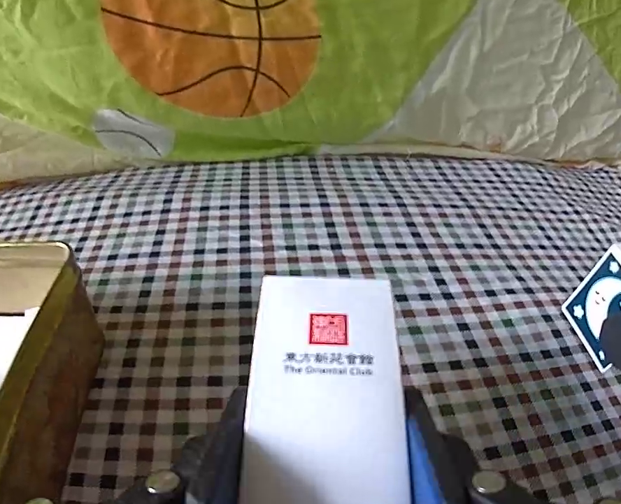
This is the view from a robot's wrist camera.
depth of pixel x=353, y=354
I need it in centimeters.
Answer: 11.1
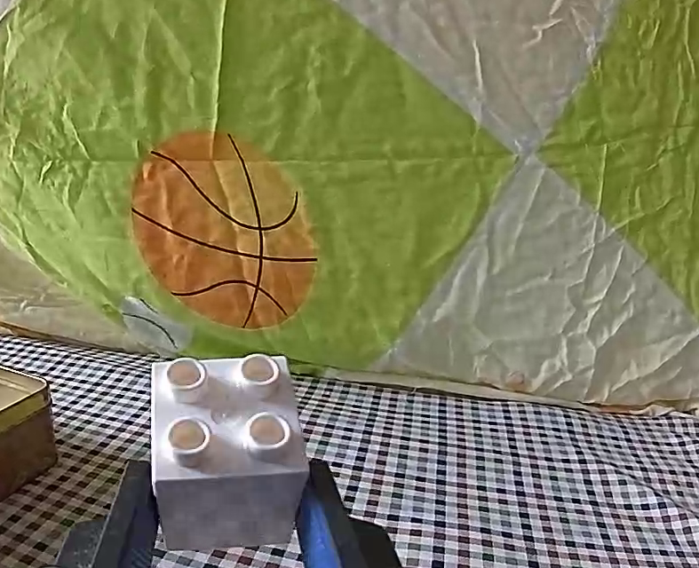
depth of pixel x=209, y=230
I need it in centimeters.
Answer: 42.2
